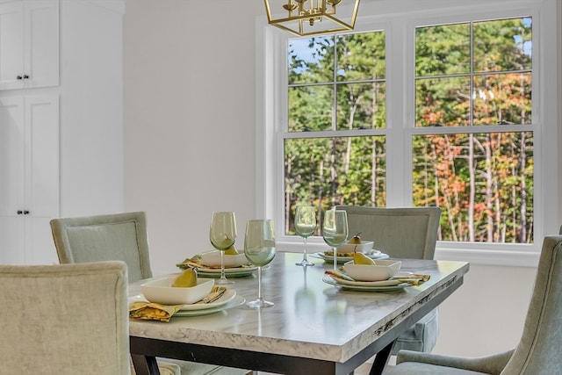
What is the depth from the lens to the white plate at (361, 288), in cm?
174.7
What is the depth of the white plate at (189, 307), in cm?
150.1
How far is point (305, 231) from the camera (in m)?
2.21
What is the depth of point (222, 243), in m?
1.82
